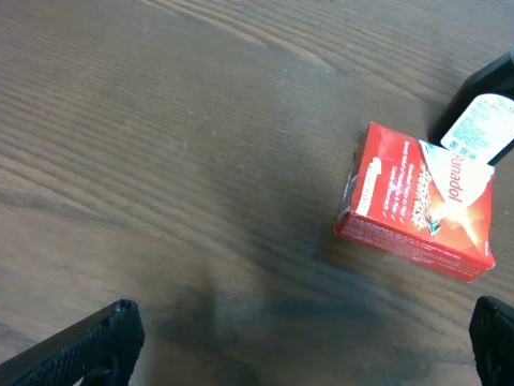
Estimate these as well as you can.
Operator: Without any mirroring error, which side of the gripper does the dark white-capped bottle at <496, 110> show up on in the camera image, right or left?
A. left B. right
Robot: B
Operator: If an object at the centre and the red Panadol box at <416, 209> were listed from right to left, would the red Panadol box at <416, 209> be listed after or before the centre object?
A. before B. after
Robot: A
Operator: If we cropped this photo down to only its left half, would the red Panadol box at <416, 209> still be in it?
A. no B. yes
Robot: A
